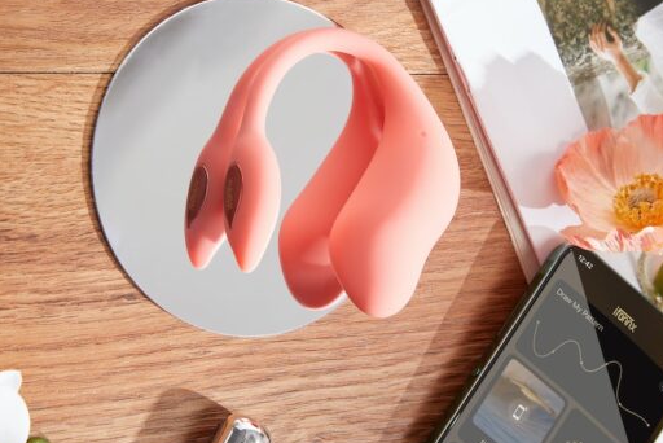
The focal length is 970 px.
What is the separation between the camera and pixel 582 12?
0.48 meters

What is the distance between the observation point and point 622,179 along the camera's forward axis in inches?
18.3

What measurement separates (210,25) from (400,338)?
0.56ft

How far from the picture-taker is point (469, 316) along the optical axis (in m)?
0.47

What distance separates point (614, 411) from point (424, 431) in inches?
3.8

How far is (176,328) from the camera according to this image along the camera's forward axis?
436 mm

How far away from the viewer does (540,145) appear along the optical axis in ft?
1.58

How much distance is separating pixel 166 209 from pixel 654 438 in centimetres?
27

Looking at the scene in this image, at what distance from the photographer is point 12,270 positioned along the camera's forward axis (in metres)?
0.42

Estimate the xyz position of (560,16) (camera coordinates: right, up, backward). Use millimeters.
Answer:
(113, 102, -479)

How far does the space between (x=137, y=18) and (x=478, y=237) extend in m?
0.19

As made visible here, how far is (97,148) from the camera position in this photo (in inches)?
16.6

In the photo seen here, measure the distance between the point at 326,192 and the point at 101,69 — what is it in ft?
0.37

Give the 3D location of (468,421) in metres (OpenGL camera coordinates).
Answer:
(0.07, -0.10, -0.46)

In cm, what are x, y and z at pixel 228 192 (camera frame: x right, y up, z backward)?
(-4, 1, -39)

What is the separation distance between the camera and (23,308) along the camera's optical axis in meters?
0.42

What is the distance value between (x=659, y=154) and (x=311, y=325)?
18 cm

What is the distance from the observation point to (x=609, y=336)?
0.48 m
